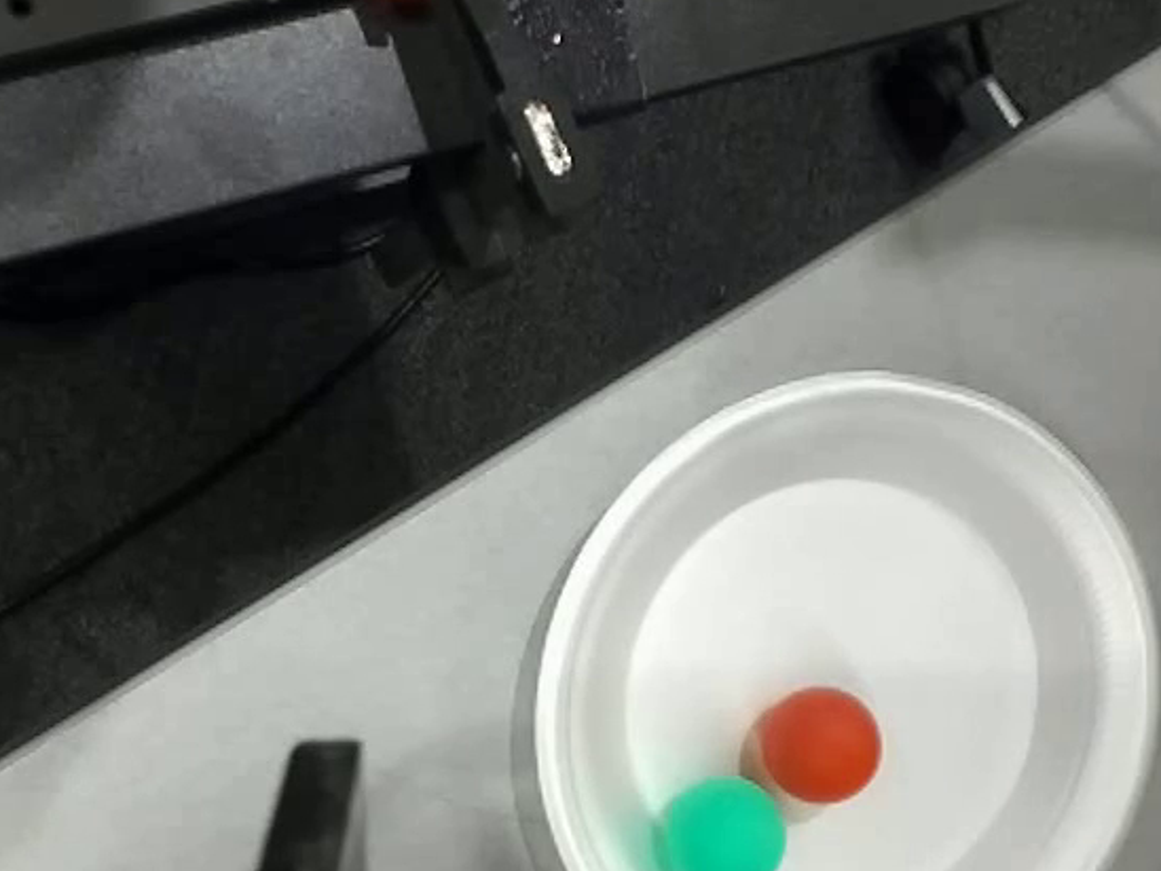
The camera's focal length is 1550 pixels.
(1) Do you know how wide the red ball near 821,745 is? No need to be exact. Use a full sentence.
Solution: The real-world width of the red ball near 821,745 is close to 42 millimeters.
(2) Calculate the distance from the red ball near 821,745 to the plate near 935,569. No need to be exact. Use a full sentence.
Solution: The red ball near 821,745 and the plate sit about 84 millimeters from each other.
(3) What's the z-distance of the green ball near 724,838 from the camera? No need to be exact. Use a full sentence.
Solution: The range from the camera to the green ball near 724,838 is 496 millimeters.
